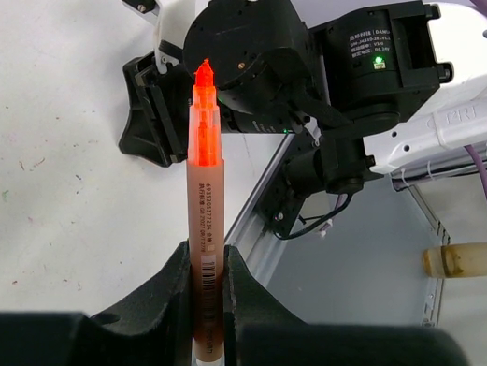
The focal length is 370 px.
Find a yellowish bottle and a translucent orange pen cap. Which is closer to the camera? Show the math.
Yellowish bottle: pixel (464, 259), depth ~ 77.3 cm
Translucent orange pen cap: pixel (204, 121), depth ~ 10.0 cm
Depths: 10.0 < 77.3
Closer to the camera: translucent orange pen cap
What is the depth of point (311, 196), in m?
0.604
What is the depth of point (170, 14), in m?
0.281
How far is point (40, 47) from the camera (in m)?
0.373
